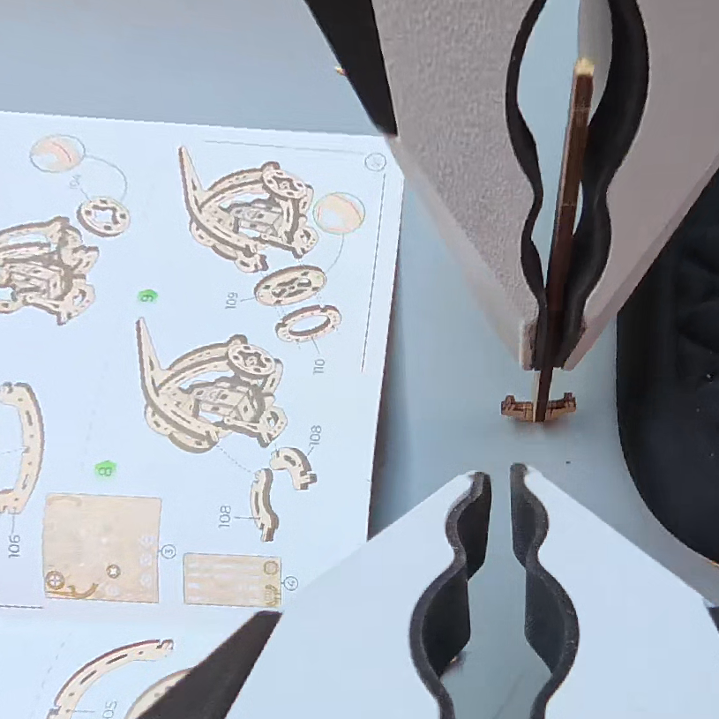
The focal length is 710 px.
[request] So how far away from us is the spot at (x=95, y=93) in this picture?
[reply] Roughly 26.2 cm.
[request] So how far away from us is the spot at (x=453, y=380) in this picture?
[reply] Roughly 20.1 cm.
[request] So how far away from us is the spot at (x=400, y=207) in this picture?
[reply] Roughly 22.9 cm.
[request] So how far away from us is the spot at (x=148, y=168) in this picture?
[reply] Roughly 24.4 cm.
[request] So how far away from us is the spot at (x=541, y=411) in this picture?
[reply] Roughly 18.4 cm.
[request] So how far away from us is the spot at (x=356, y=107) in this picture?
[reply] Roughly 24.8 cm.
